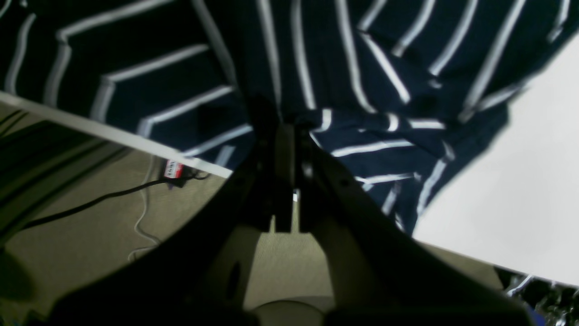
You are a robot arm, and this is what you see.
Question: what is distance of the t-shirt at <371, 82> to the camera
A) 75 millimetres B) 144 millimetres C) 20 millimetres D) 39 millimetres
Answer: B

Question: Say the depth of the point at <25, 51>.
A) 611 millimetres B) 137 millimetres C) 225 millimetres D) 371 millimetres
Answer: B

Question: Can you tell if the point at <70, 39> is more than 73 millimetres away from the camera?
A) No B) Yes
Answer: B

